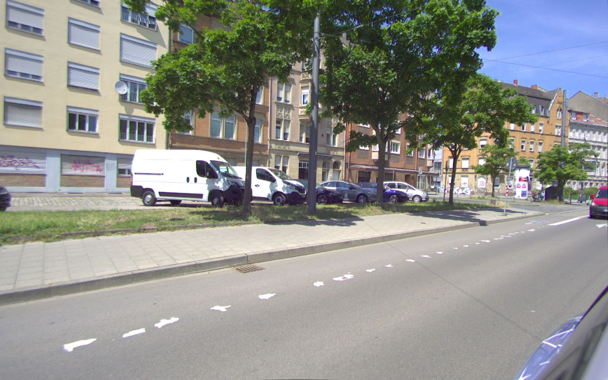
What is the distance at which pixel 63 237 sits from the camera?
6529mm

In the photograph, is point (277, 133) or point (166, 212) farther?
point (277, 133)

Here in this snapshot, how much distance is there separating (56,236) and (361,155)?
112ft

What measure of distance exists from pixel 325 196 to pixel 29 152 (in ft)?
59.8

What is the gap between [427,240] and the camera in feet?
29.4

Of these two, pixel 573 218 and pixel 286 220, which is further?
pixel 573 218

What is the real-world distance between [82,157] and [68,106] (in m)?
3.21

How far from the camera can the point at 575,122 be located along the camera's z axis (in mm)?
62353

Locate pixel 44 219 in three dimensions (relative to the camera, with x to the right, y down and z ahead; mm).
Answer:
(-6340, 805, 7809)

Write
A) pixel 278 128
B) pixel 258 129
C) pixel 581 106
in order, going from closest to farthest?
pixel 258 129 < pixel 278 128 < pixel 581 106

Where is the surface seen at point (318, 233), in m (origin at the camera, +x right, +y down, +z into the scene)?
(0.48, 1.21, 8.40)

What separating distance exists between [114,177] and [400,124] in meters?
19.4

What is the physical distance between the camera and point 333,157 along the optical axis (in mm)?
35319

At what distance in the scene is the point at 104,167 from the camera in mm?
21836

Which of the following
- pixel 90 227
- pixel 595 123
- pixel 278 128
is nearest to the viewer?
pixel 90 227

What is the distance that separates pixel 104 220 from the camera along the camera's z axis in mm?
8338

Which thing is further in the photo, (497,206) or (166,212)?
(497,206)

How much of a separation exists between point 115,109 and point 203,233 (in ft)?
62.1

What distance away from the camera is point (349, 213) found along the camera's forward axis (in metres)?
12.5

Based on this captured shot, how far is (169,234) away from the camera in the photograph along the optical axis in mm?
7429

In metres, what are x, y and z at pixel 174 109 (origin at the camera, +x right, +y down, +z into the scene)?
(-3.97, -2.32, 9.91)

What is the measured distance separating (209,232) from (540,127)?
233ft

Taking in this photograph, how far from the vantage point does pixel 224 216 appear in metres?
10.0
